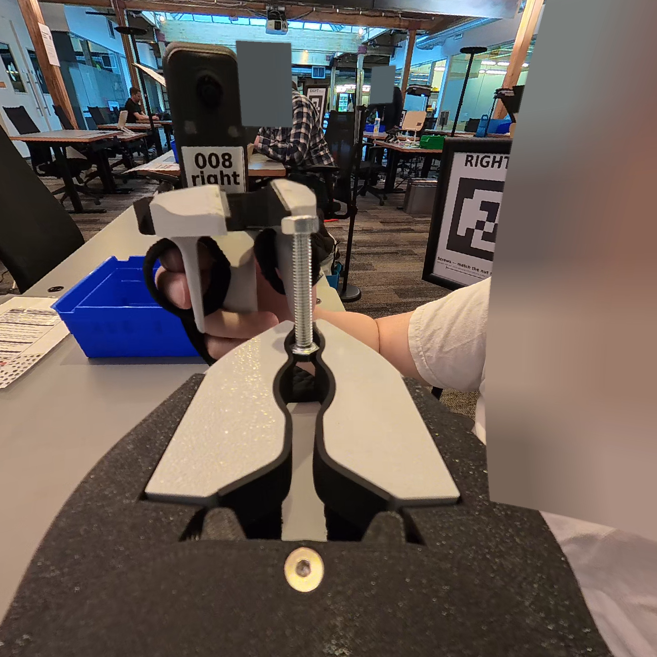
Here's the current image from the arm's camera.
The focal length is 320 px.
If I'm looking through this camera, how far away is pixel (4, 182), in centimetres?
99.3 centimetres

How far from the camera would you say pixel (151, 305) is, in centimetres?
66.7 centimetres

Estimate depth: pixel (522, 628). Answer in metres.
0.044 metres

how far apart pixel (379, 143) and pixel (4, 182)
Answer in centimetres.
438.8 centimetres

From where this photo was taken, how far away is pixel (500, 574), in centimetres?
5.3 centimetres

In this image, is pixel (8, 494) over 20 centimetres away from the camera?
yes

